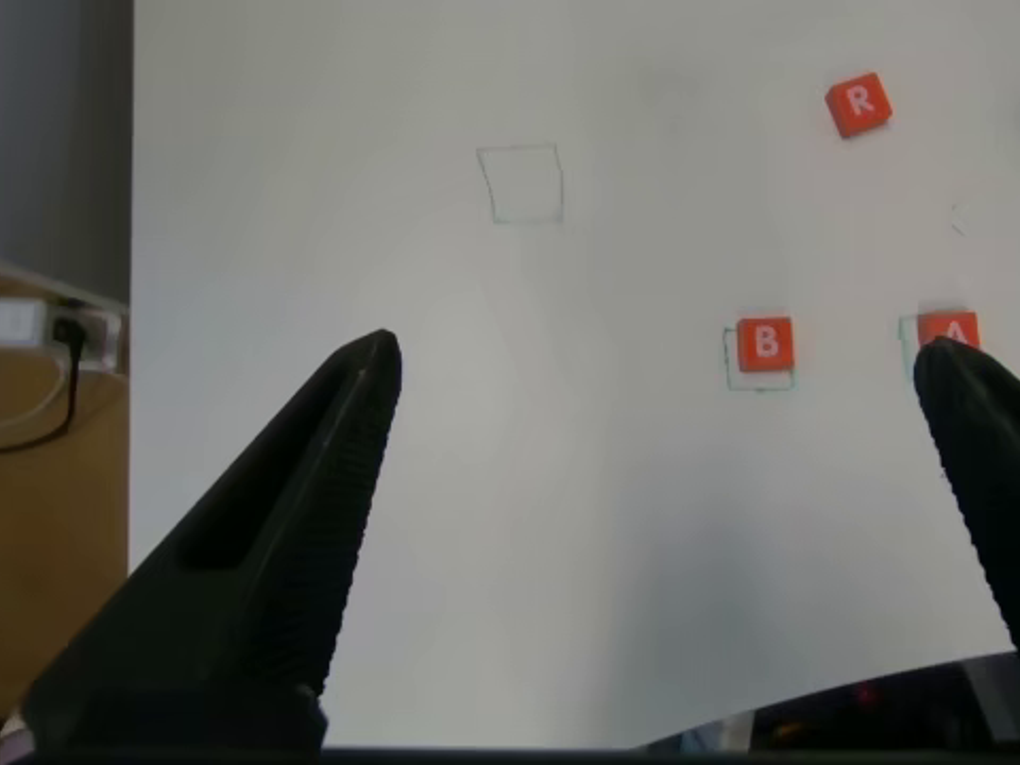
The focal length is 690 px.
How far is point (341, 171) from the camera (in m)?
0.423
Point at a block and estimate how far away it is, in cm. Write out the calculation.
Position in the image: (859, 107)
Edge pixels: (834, 114), (885, 94)
Size in pixels = sqrt((885 - 834)^2 + (114 - 94)^2) = 55 px
Real size ≈ 3.3 cm
Distance = focal length * real size / size in pixels = 690 * 3.3 / 55 = 41.4 cm
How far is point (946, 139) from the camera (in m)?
0.433
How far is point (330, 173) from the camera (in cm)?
42.3
